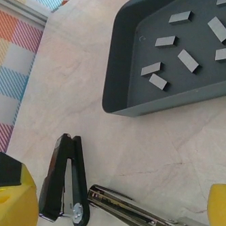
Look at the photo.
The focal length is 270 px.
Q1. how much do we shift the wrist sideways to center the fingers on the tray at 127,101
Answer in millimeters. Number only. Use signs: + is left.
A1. -12

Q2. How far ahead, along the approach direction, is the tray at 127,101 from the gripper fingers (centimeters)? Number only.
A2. 29

